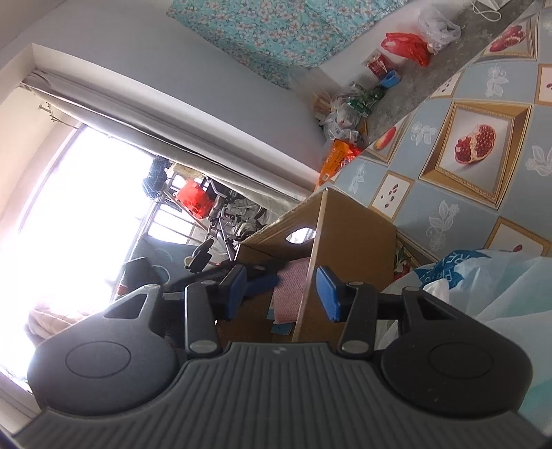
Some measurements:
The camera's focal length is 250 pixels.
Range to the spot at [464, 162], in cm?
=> 25.5 cm.
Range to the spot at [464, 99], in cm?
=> 27.2 cm.
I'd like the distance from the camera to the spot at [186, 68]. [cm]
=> 145.8 cm.
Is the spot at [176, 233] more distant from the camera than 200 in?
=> Nope.
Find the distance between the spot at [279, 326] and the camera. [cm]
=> 45.9 cm.
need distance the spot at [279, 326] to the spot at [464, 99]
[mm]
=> 498 mm.
